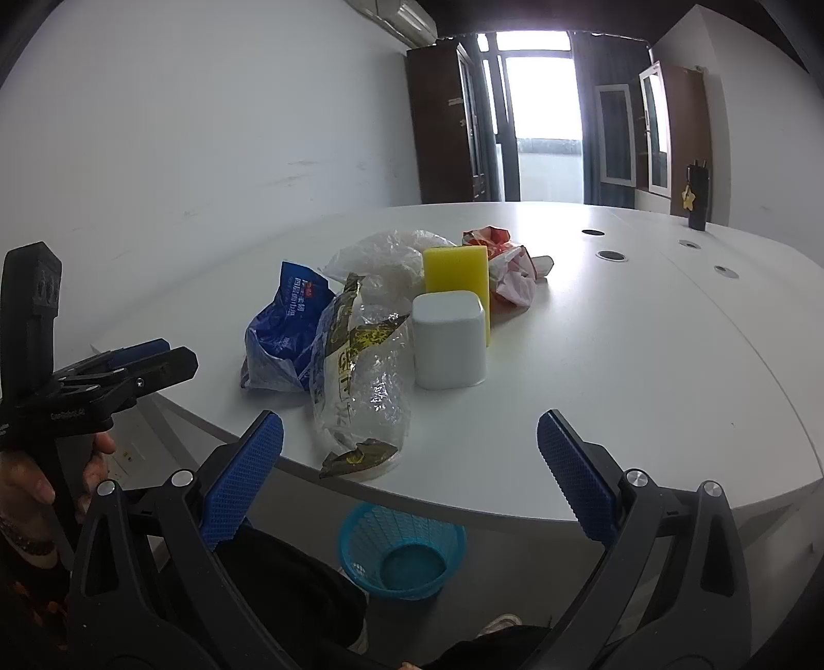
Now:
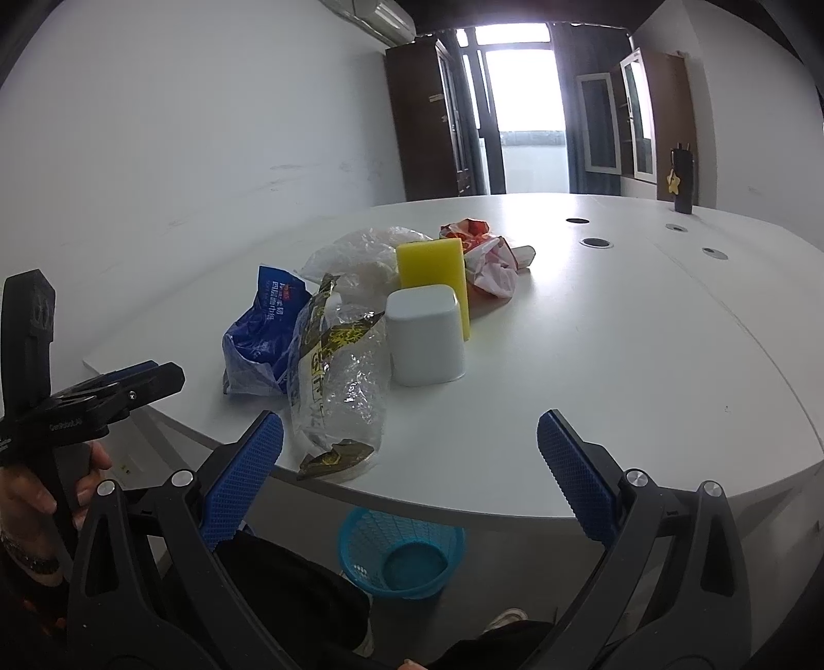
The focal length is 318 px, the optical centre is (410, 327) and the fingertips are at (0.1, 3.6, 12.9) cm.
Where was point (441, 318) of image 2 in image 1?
[466, 324]
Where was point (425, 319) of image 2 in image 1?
[450, 324]
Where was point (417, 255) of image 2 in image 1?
[444, 261]
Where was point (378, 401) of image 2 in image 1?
[403, 402]
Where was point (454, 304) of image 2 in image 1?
[479, 311]
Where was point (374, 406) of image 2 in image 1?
[399, 407]
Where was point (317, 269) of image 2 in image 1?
[341, 268]
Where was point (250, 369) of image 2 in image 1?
[272, 364]
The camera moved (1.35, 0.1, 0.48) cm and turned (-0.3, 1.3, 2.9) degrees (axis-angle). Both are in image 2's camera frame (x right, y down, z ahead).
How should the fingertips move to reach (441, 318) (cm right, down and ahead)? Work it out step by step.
Same point in image 1: (466, 324)
Lens distortion: too large to triangulate
Estimated depth: about 21.5 cm
Right of the camera = (x - centre x) * depth / focal length = (441 - 410) * 21.5 / 318 = 2.1 cm
Down from the camera = (y - centre y) * depth / focal length = (318 - 327) * 21.5 / 318 = -0.6 cm
From the fingertips = (right, down, depth) - fingertips = (2.1, -0.6, 21.5) - (0.1, 3.6, 12.9) = (2.0, -4.2, 8.6) cm
Is that point where the fingertips would close? no
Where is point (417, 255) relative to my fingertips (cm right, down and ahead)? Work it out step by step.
Same point in image 1: (444, 261)
Lens distortion: small
With the camera's turn undone = (444, 261) rotated by (0.3, -1.3, -2.9) degrees = (433, 258)
Disparity in x = 433 - 417 = 16 px
Pixels from centre = 433 - 410 = 23 px
Depth = (focal length * move right - pixels from centre * move ahead) / disparity = (318 * 1.35 - 23 * 0.48) / 16 = (429.3 - 11.04) / 16 = 418.26 / 16 = 26.1 cm
Right of the camera: about 0.7 cm
Down from the camera: about -6.0 cm
From the fingertips = (right, down, depth) - fingertips = (0.7, -6.0, 26.1) - (0.1, 3.6, 12.9) = (0.6, -9.6, 13.2) cm
Is that point where the fingertips would close? no
